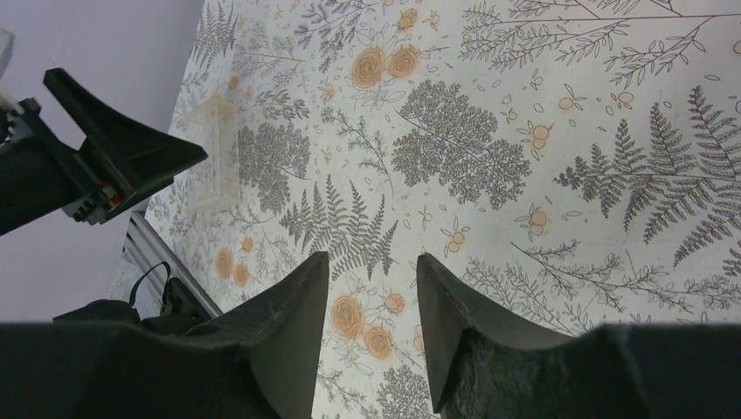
**how much left or right till im lined up with the floral table cover @ <502, 134>
Answer in mm.**
Maybe 96 millimetres to the right.

**How far forward of the tool tip is the floral table cover @ <502, 134>, along the tool axis (mm)?**
Around 142 millimetres forward.

